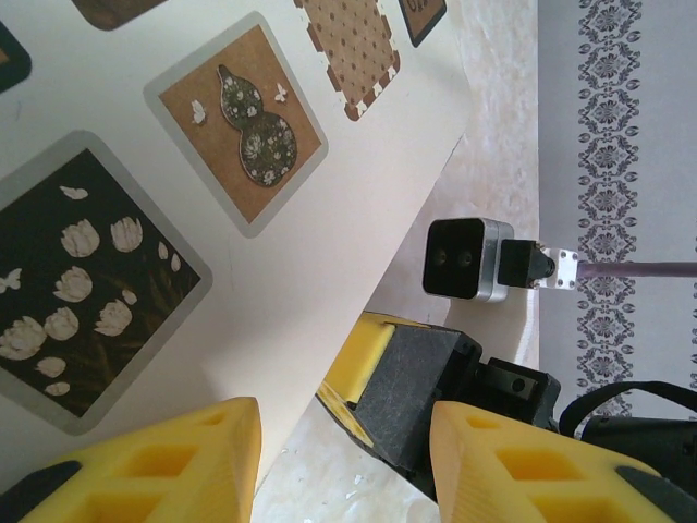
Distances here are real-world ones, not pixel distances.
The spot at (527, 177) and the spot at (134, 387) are five hundred forty-nine millimetres apart.
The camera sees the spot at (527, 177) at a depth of five hundred thirty-six millimetres.
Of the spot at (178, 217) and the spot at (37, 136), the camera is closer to the spot at (37, 136).
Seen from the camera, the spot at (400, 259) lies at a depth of three hundred ten millimetres.
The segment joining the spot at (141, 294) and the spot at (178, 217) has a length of seventeen millimetres.
